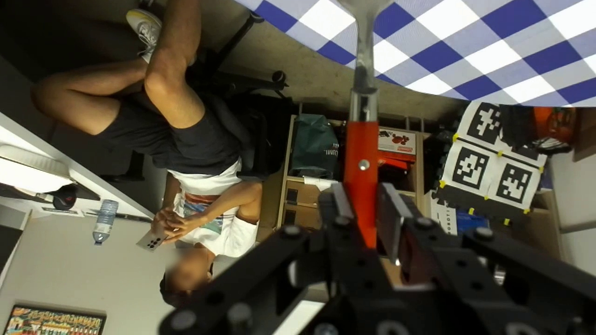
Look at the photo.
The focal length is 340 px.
the spot at x=303, y=120 ↔ the phone at pixel x=152, y=238 distance	80 cm
range the spot at x=256, y=171 to the spot at x=295, y=31	92 cm
the phone at pixel x=152, y=238 range from camera	108 cm
depth reading for the spot at x=553, y=132	118 cm
sensor-to-spot at x=295, y=31 distance	38 cm
spatial distance the spot at x=35, y=187 to the spot at x=553, y=132	178 cm
